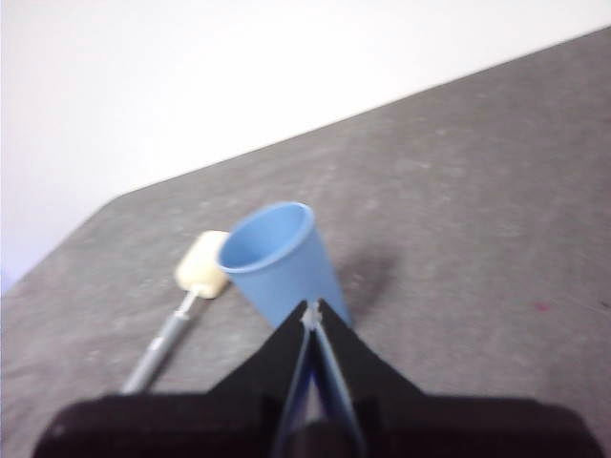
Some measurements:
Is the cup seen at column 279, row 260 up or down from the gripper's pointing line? Down.
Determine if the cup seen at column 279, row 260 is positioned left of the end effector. Yes.
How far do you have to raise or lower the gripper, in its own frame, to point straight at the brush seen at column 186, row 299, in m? Down by 0.176 m.
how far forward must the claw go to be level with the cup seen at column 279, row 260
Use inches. Around 5.8 in.
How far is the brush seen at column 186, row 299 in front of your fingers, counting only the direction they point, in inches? Around 12.0 in.
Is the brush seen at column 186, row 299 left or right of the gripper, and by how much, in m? Left by 0.140 m.
